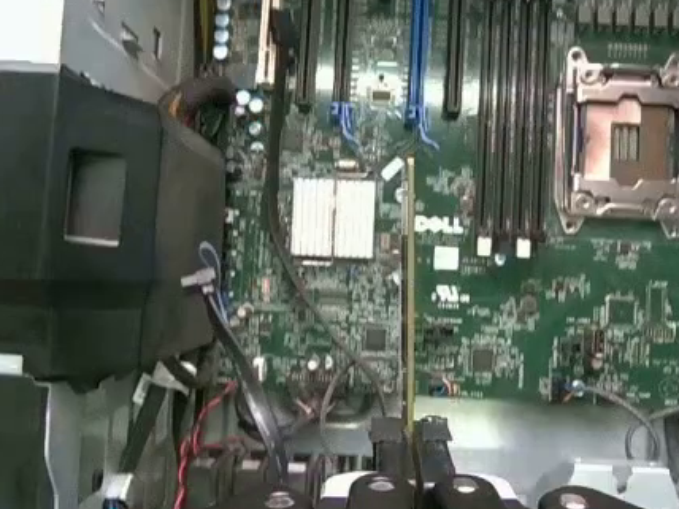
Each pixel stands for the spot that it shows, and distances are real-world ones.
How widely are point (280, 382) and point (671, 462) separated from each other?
0.223 metres

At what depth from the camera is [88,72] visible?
0.223 metres

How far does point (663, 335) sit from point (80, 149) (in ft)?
0.973

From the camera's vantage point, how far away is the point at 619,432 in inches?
13.08

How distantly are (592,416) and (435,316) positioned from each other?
0.332ft

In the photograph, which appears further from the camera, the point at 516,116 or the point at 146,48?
the point at 516,116

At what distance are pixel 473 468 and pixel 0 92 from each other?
0.288 meters

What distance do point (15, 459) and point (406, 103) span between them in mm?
272

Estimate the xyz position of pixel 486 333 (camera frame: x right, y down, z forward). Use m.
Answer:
(0.079, 0.043, 0.334)

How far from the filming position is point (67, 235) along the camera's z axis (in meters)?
0.210

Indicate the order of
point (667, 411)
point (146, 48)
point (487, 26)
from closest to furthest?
point (146, 48)
point (667, 411)
point (487, 26)

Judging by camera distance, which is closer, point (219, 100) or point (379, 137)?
point (219, 100)

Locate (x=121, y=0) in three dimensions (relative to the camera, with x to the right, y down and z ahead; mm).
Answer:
(-87, -101, 249)

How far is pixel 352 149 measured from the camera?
1.116ft

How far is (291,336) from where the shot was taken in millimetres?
342

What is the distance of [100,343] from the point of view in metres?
0.220

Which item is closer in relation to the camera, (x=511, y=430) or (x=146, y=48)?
(x=146, y=48)

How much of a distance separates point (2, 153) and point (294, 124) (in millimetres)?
169

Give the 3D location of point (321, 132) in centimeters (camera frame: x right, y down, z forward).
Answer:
(-1.0, -6.7, 34.2)

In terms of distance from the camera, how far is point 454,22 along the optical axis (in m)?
0.331

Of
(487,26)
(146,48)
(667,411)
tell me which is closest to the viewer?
(146,48)

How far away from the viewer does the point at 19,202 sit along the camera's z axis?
0.200 m

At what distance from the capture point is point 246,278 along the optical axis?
0.344 meters
